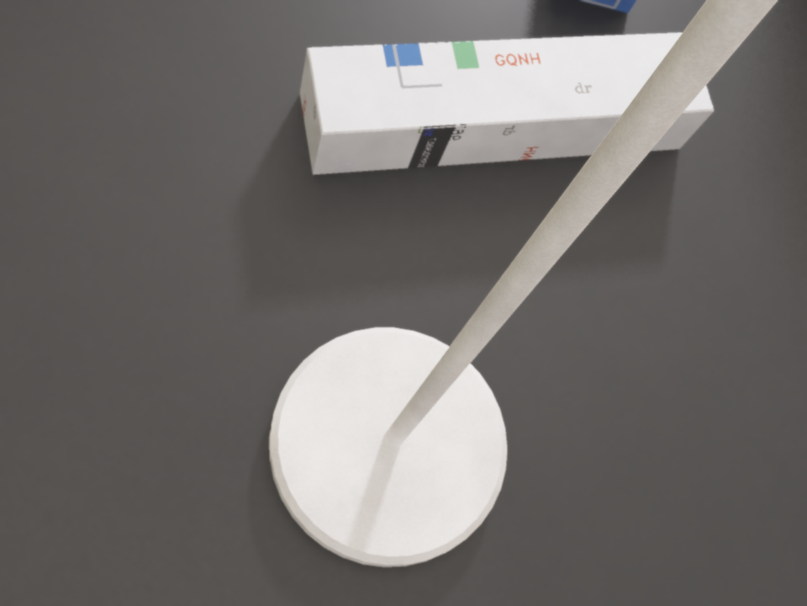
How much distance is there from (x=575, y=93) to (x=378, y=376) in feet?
0.54

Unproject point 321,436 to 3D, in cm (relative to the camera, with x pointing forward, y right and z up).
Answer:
(41.4, -3.4, -5.5)

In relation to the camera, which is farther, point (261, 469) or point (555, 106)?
point (555, 106)

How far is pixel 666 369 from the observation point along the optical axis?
1.540ft

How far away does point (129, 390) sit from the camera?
0.42 m

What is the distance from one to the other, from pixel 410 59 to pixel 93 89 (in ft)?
0.49

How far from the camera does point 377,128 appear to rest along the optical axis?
0.44 metres

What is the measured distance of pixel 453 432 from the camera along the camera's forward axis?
42.5 centimetres

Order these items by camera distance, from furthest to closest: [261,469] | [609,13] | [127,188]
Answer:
[609,13] > [127,188] > [261,469]

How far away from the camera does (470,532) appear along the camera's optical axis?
41.3cm

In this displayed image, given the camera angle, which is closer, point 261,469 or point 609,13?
point 261,469

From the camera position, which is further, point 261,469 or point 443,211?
point 443,211

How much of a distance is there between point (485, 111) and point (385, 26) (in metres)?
0.09

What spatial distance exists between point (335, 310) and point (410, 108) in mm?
97

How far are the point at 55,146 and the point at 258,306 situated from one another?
119mm

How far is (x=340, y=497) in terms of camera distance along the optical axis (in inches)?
16.00

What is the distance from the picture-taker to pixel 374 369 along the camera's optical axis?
1.404 feet

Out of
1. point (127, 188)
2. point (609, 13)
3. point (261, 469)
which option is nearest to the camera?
point (261, 469)

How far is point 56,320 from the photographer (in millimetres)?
424

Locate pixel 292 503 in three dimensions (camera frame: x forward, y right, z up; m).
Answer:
(0.403, -0.045, -0.081)

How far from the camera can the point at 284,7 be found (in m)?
0.50

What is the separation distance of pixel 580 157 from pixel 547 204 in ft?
0.11

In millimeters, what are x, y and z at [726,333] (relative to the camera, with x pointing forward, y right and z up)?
(482, 157, -15)
